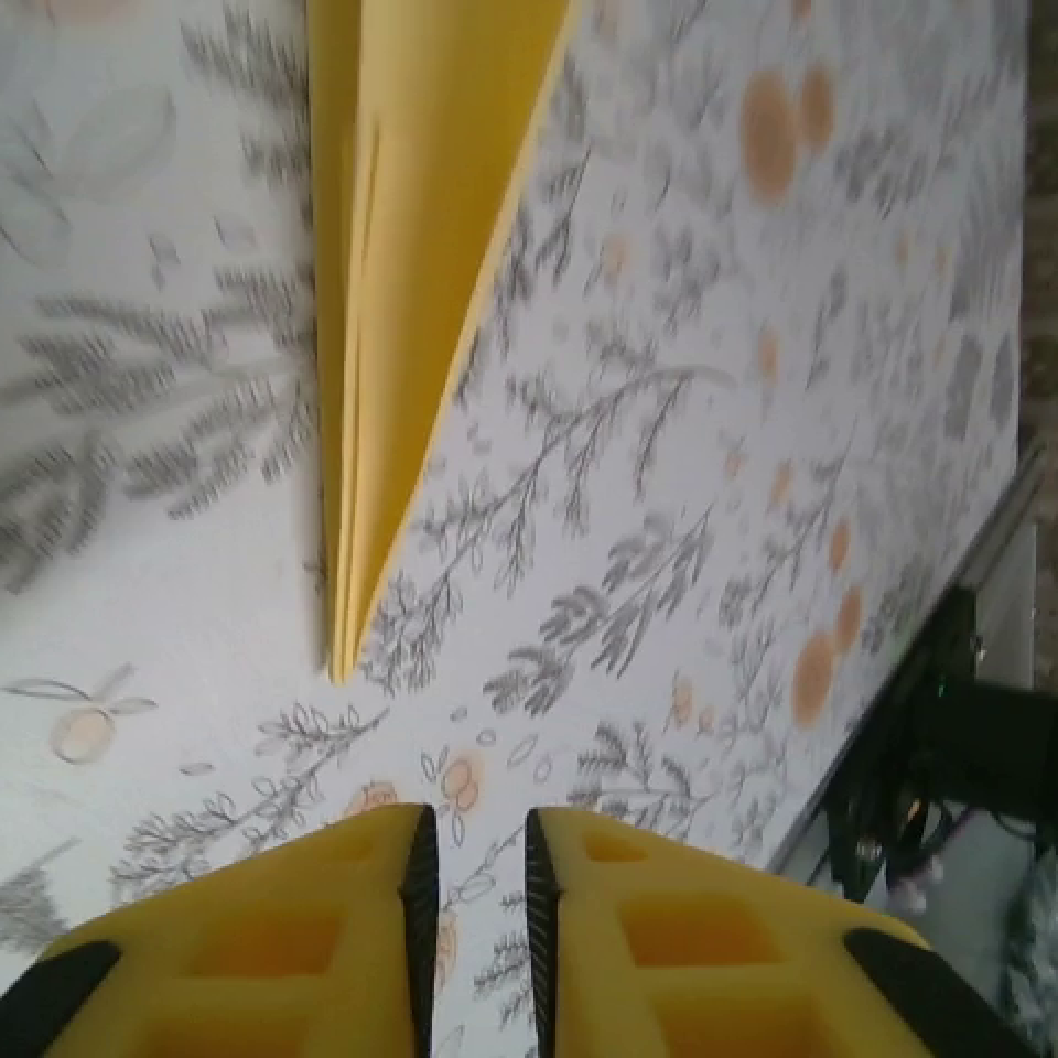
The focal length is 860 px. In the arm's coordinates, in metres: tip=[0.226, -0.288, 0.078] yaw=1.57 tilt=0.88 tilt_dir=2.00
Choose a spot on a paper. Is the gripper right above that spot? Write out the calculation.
Paper: at (430, 89)
Going straight down, the gripper lands at: (173, 711)
Error right in the image ≈ 0.055 m
Error up in the image ≈ 0.108 m
Image right, in the arm's axes = (cos(yaw), sin(yaw)) = (cos(1.57), sin(1.57)) = (0.001, 1.000)
Image up, in the arm's axes = (-sin(yaw), cos(yaw)) = (-1.000, 0.001)
Move = error right × image right + error up × image up = 0.055 × (0.001, 1.000) + 0.108 × (-1.000, 0.001) = (-0.108, 0.055) m
New position = tip + move = (0.226, -0.288) + (-0.108, 0.055) = (0.118, -0.233) m
Distance to move = √((-0.108)² + 0.055²) = 0.121 m
Lined up (within 0.02 m)? 0.121 ≥ 0.02, so no
